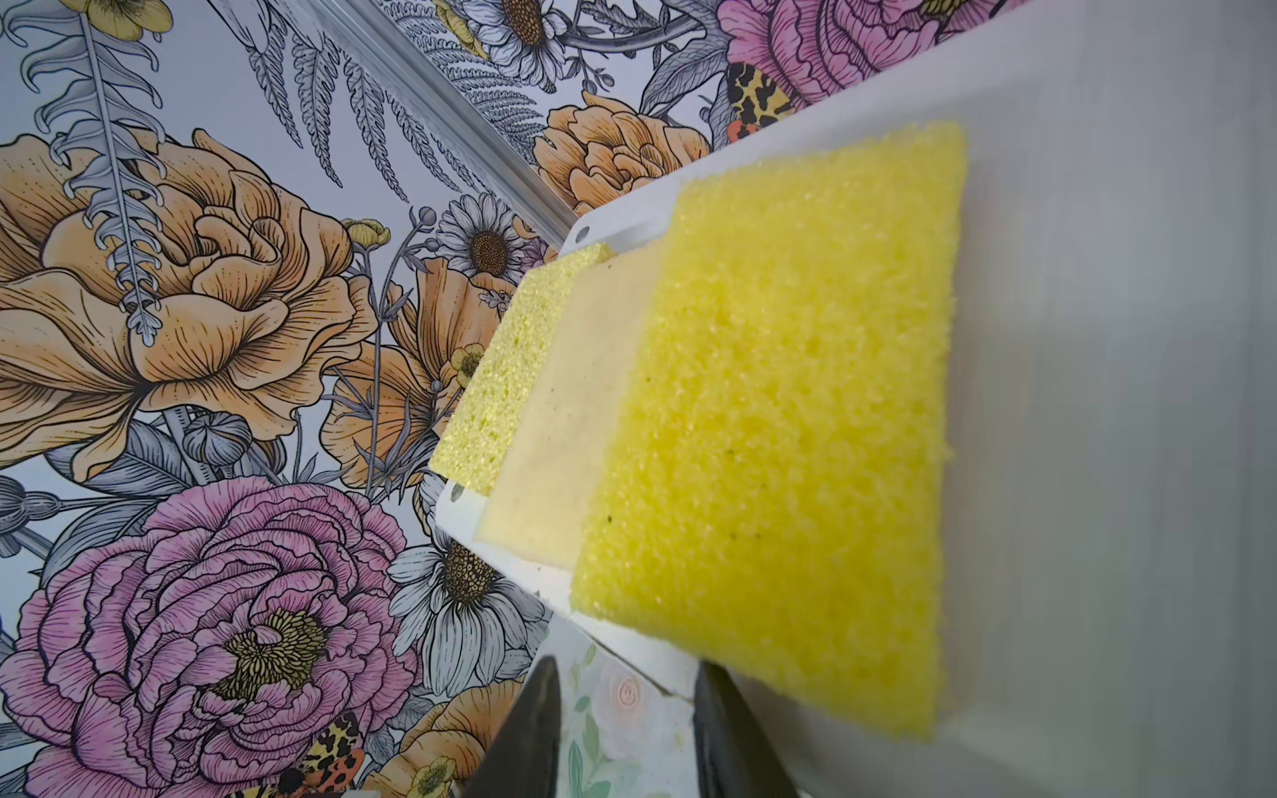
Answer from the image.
Please, the length of the pale yellow sponge at pixel (760, 550) in cm? Tell me briefly.

About 11.7cm, I think.

More than 4cm wide: is that true of the pale yellow sponge at pixel (760, 550)? Reply YES or NO.

YES

Range to the pale yellow sponge at pixel (760, 550) in cm? Tell me briefly.

The camera is 8.8cm from the pale yellow sponge at pixel (760, 550).

